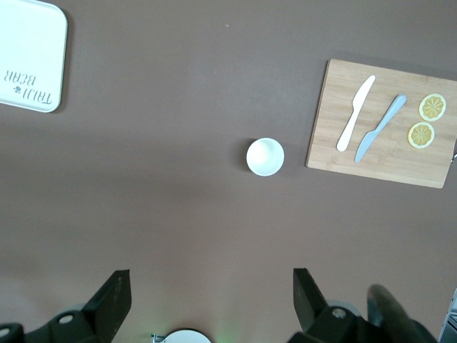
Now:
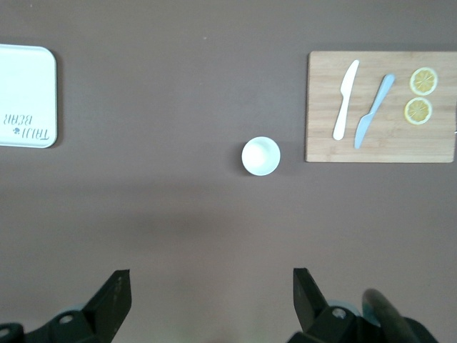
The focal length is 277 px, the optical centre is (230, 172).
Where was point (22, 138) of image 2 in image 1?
[23, 98]
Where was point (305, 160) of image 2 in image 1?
[306, 165]
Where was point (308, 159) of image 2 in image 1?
[309, 165]
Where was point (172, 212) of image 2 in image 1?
[168, 196]
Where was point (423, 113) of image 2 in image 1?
[425, 138]
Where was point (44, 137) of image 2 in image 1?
[46, 101]
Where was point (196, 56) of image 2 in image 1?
[215, 43]
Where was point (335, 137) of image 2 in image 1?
[338, 148]
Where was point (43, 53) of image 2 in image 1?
[55, 11]
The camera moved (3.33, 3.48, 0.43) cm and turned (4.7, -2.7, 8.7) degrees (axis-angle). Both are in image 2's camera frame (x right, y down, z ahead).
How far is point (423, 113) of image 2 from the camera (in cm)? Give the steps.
Match in image 1: (425, 138)
Lens distortion: small
Without the rotation = (425, 138) rotated by (-4.7, 2.7, -8.7) degrees = (437, 129)
Shift in y = 129 - 113 = 16 px
Pixels from centre = 129 - 172 = -43 px
Depth = (focal length · move down - pixels from centre · move ahead) / shift = (277 · 3.48 - (-43) · 0.43) / 16 = (963.96 - (-18.49)) / 16 = 982.45 / 16 = 61.4 cm
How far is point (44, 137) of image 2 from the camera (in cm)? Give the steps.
Match in image 1: (46, 101)
Lens distortion: small
Without the rotation = (46, 101) rotated by (-4.7, 2.7, -8.7) degrees = (60, 153)
Shift in x = 60 - 44 = 16 px
Pixels from centre = 60 - 230 = -170 px
Depth = (focal length · move right - pixels from centre · move ahead) / shift = (277 · 3.33 - (-170) · 0.43) / 16 = (922.41 - (-73.1)) / 16 = 995.51 / 16 = 62.2 cm
